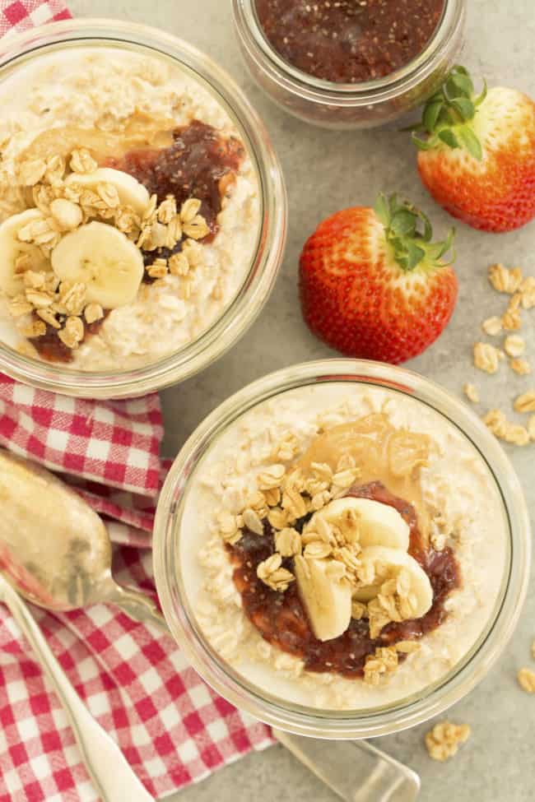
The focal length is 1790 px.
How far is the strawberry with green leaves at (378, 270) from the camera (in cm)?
52.2
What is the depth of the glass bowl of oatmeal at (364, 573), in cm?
49.1
